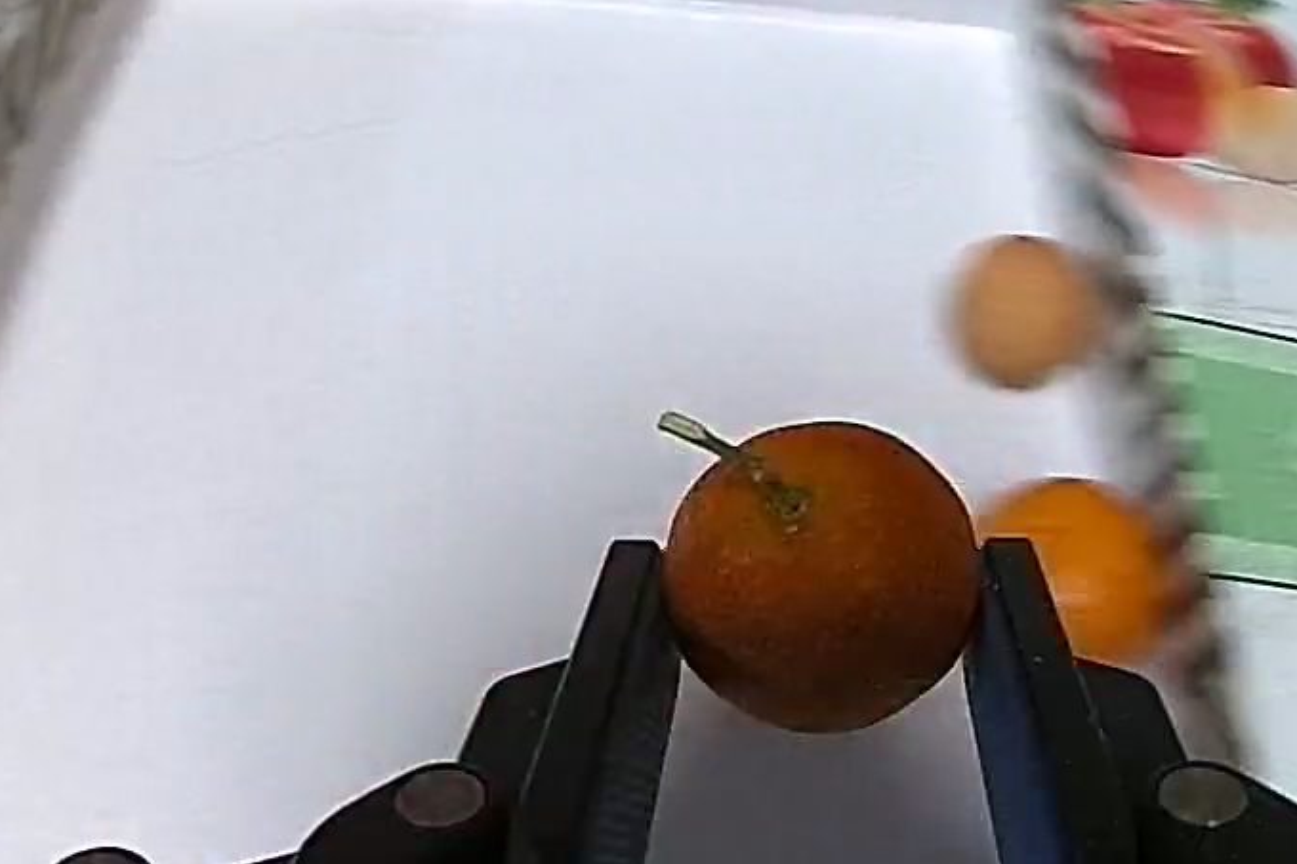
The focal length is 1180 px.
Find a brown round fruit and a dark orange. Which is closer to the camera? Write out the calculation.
Brown round fruit: at (1027, 308), depth ≈ 21.2 cm
Dark orange: at (823, 575), depth ≈ 10.2 cm
Depths: 10.2 < 21.2
Closer to the camera: dark orange
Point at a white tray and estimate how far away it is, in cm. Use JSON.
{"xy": [414, 237], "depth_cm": 22.4}
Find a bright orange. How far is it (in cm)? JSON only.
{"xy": [1088, 575], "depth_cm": 17.3}
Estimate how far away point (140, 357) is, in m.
0.197
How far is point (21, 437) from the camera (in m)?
0.181
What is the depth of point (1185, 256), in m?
0.253
